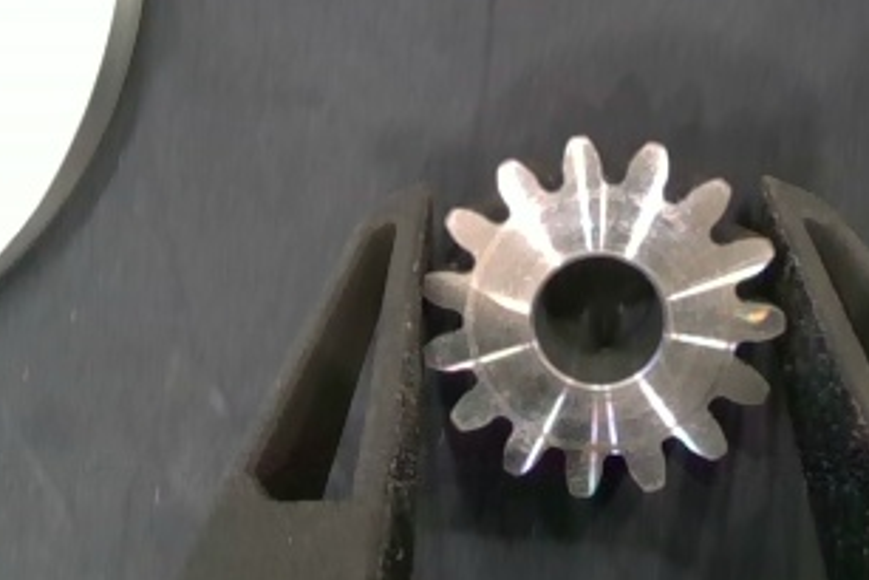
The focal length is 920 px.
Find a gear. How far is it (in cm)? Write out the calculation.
Pixel: (609, 318)
Edge pixels: (604, 174), (604, 462)
Size in the image = 462 - 174 = 288 px
Actual size ≈ 3.4 cm
Distance from the camera = focal length · actual size / size in the image = 920 · 3.4 / 288 = 10.9 cm
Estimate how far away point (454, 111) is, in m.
0.129
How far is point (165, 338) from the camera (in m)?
0.138
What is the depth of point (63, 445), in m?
0.142
